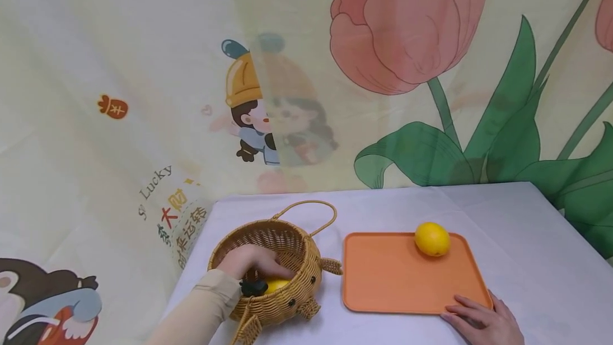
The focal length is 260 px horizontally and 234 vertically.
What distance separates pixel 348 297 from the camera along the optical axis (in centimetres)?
55.5

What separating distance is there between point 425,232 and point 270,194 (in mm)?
497

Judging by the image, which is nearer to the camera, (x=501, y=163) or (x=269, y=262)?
(x=269, y=262)

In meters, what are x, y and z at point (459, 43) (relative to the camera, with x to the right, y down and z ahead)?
(0.307, -0.285, 0.518)

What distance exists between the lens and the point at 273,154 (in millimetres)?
744

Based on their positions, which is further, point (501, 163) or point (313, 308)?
point (501, 163)

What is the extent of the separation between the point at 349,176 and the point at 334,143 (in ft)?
0.482

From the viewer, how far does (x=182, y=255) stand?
76.4cm

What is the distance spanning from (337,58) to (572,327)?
0.747m

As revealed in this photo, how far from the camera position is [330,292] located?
573mm

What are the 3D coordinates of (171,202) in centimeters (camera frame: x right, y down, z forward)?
(-38.3, 9.8, 78.2)

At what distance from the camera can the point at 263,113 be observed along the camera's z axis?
65.1cm

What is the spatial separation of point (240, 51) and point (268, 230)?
1.480 ft

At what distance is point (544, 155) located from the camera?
68.4 cm

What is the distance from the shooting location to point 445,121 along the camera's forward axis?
0.649m

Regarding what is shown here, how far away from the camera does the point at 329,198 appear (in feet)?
2.698

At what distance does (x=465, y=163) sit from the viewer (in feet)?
2.431

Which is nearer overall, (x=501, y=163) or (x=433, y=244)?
(x=433, y=244)

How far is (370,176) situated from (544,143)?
472mm

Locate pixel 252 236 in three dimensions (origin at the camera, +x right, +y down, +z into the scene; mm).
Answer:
(-133, 177, 659)

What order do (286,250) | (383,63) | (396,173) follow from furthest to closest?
(396,173), (286,250), (383,63)

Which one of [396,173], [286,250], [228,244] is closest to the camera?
[228,244]

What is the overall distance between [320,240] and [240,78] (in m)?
0.479
